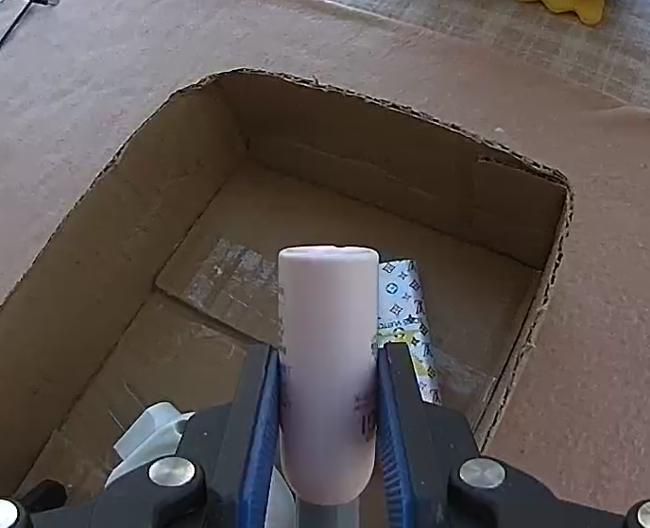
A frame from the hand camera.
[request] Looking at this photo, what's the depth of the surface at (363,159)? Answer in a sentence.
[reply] From the viewpoint of this photo, the surface at (363,159) is 24.0 cm away.
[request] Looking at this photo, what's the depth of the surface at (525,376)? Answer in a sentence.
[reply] From the viewpoint of this photo, the surface at (525,376) is 21.5 cm away.
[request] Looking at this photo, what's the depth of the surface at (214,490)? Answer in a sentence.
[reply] From the viewpoint of this photo, the surface at (214,490) is 8.0 cm away.
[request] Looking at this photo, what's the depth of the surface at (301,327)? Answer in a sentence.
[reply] From the viewpoint of this photo, the surface at (301,327) is 11.3 cm away.
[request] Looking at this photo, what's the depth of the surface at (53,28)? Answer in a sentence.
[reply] From the viewpoint of this photo, the surface at (53,28) is 40.2 cm away.
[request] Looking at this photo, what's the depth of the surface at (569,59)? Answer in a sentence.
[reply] From the viewpoint of this photo, the surface at (569,59) is 28.7 cm away.
